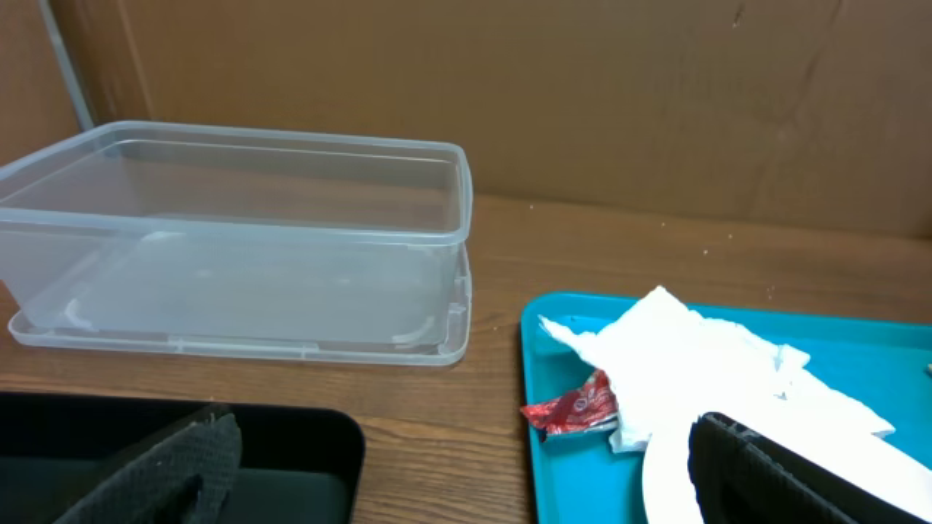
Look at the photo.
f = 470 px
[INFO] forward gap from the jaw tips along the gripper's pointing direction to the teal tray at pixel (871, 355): 24 centimeters.
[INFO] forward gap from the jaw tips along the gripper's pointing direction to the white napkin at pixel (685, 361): 20 centimeters.
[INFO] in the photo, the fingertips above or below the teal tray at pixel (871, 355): Below.
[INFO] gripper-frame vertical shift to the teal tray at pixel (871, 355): Down 17 centimeters.
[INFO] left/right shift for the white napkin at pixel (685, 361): Right 15 centimeters.
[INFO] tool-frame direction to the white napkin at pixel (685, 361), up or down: Down.
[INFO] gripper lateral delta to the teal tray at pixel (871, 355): Right 33 centimeters.
